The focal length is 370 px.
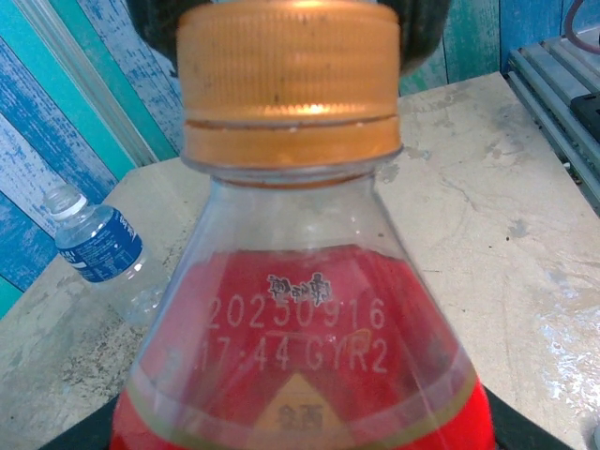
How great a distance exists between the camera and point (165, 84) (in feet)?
2.309

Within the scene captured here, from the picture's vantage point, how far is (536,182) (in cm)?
34.7

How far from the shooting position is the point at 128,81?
0.711 metres

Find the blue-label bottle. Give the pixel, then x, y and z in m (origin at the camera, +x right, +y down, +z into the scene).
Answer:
[97, 246], at (-0.184, 0.019, 0.327)

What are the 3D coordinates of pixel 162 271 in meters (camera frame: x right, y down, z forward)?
(-0.154, 0.051, 0.404)

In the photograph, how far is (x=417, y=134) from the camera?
19.04 inches

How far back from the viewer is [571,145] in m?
0.391

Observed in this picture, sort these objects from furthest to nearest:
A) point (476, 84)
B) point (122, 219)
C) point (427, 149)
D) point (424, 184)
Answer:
point (476, 84), point (427, 149), point (424, 184), point (122, 219)

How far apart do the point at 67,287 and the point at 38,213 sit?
177 mm

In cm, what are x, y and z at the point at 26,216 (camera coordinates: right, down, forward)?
(-43.8, -1.5, 57.6)

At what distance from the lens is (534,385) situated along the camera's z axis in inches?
8.78

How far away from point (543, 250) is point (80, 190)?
2.358ft

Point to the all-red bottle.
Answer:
[301, 365]

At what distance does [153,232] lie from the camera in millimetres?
535

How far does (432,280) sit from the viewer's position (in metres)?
0.306

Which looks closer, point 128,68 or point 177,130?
point 128,68

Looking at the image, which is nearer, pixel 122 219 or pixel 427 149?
pixel 122 219

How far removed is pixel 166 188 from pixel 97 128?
0.238 m

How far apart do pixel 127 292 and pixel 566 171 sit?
45.9 centimetres
